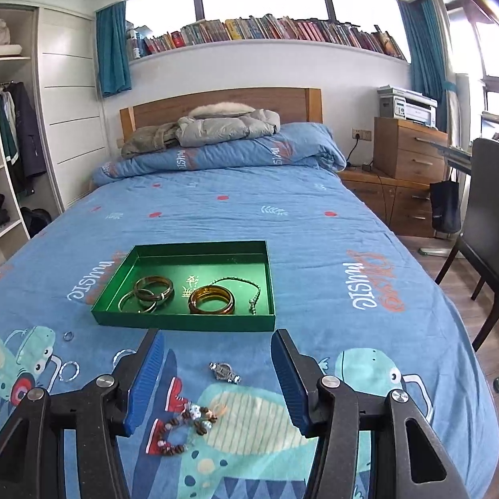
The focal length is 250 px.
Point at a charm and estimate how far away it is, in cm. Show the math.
Location: (223, 372)
Edge pixels: (209, 368), (239, 375)
Apparent size = sqrt((239 - 209)**2 + (375 - 368)**2) = 31 px
Actual size ~ 3.9 cm
Distance = focal length * actual size / apparent size = 250 * 3.9 / 31 = 31.5 cm
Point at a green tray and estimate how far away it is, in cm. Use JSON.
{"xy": [186, 263], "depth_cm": 52.4}
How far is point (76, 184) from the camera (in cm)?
155.7
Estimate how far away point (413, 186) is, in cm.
124.6
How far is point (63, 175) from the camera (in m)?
1.404
